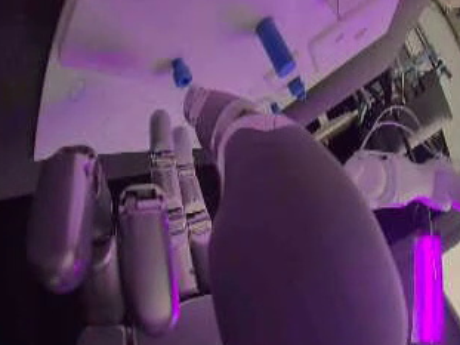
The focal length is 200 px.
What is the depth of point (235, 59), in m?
0.187
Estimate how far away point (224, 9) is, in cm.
12.7
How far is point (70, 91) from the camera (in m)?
0.111
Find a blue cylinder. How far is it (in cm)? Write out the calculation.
Pixel: (283, 61)
Endpoints: (262, 21), (288, 73)
Size in the image = √((288 − 262)² + (73 − 21)²) = 58 px
Physical size ≈ 4.1 cm
Distance from the camera = focal length × physical size ÷ size in the image = 200 × 4.1 ÷ 58 = 14.1 cm
